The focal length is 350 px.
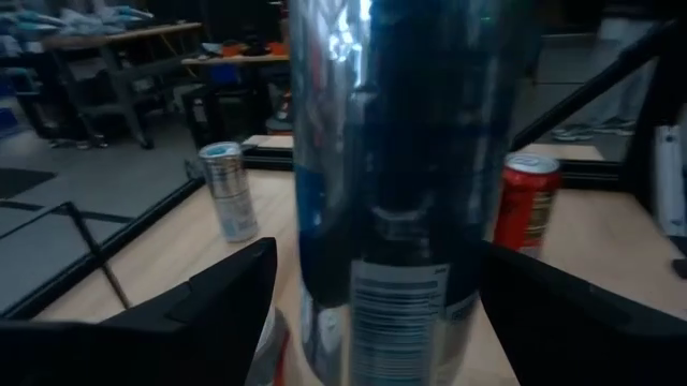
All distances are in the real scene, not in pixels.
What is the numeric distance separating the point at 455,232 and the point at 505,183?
329 millimetres

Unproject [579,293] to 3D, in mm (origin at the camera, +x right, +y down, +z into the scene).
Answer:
(48, 20, 70)

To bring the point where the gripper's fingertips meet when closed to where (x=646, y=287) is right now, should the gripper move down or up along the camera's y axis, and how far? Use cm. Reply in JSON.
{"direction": "down", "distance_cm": 7.8}

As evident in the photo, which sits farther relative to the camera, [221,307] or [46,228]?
[46,228]

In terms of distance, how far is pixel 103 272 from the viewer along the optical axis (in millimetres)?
456

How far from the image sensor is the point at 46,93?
3.19 metres

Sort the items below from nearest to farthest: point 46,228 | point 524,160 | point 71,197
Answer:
point 524,160, point 46,228, point 71,197

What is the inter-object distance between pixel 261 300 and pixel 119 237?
521 mm

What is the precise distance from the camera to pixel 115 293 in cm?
42.1

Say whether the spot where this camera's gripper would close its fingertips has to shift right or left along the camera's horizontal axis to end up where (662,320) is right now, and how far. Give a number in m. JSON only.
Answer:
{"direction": "right", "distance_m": 0.046}

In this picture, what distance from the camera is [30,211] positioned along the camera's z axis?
238.9 centimetres

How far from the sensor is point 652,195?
1.548ft

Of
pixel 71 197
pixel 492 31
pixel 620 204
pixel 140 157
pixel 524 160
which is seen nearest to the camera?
pixel 492 31

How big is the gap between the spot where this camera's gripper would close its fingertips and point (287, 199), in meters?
0.49

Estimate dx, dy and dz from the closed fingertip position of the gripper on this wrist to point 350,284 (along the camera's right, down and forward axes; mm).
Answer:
(-9, 2, -26)

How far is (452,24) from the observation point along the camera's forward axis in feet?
0.21

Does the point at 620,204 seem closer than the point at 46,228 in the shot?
Yes

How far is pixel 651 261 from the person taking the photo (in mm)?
395

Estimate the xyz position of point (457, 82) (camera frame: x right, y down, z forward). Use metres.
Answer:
(0.022, -0.022, 0.067)

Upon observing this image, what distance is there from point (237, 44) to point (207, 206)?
2.70 m

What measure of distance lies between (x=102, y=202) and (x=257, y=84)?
1483mm

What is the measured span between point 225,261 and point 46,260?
243.6 centimetres

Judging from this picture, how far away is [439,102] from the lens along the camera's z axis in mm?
68

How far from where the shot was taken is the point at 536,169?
1.172ft

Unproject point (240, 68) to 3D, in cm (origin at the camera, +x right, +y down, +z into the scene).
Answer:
(-90.7, -111.0, 300.1)

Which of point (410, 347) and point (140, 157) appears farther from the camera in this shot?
point (140, 157)
